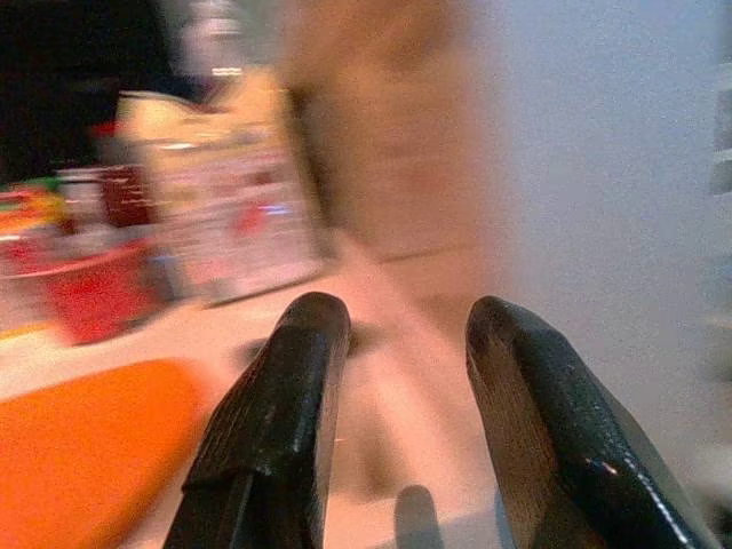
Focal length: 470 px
Query: What's the z-distance of the spot at pixel [305, 283] from the camera?
Result: 437 millimeters.
Query: depth of the spot at pixel [515, 418]
Result: 71 millimeters.
Query: The spot at pixel [245, 378] — depth?
Result: 69 millimeters.
Query: I want to know how far the spot at pixel [307, 429] is from the camera.
Result: 60 millimeters.
Query: Quick one: depth of the spot at pixel [544, 356]?
Result: 71 millimeters.
